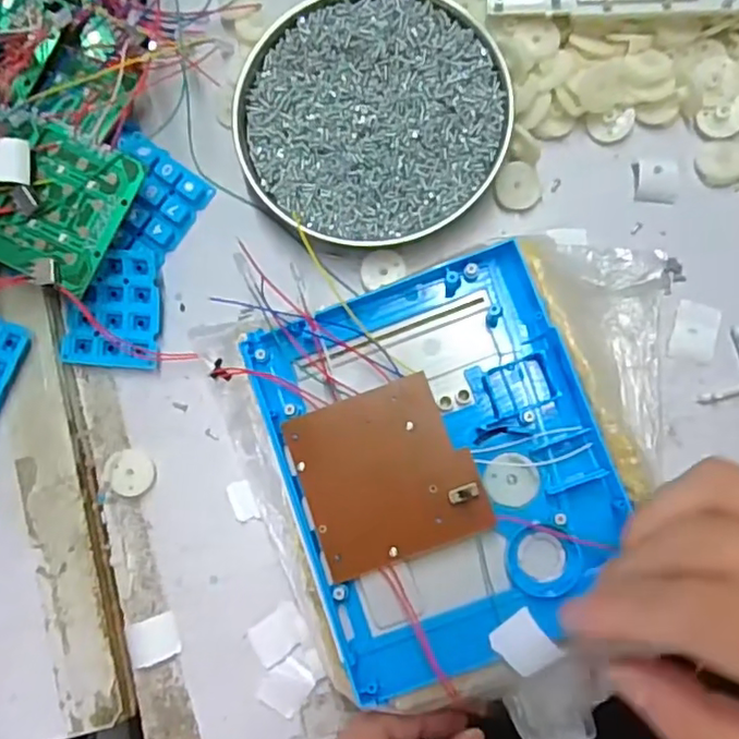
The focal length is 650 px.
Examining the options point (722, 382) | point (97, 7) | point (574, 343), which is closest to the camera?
point (574, 343)

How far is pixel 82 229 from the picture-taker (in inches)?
12.52

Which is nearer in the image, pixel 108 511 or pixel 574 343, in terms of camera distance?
pixel 574 343

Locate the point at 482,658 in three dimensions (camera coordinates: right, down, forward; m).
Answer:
(0.046, 0.117, 0.265)

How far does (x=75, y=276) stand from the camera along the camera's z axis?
0.317m

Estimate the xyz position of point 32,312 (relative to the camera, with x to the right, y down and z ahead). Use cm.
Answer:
(-17.5, -3.0, 34.3)

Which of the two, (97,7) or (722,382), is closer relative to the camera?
(722,382)

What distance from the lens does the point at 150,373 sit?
343 mm

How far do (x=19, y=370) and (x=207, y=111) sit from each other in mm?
170

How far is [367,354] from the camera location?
0.296m

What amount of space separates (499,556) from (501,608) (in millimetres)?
21

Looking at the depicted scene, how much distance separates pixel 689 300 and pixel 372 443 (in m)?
0.173

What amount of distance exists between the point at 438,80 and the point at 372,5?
53mm

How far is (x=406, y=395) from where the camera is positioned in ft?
0.944

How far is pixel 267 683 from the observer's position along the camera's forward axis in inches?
12.27

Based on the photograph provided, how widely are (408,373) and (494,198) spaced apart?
0.364 feet

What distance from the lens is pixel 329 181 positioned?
13.26 inches

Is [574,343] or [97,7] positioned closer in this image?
[574,343]

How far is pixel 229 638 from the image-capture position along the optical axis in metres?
0.320

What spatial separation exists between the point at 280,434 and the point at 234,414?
0.028 meters

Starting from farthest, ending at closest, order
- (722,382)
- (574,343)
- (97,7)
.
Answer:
(97,7) > (722,382) > (574,343)

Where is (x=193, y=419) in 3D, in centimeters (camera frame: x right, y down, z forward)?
(-9.0, 2.5, 33.7)

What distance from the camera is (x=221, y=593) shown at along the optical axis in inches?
12.79
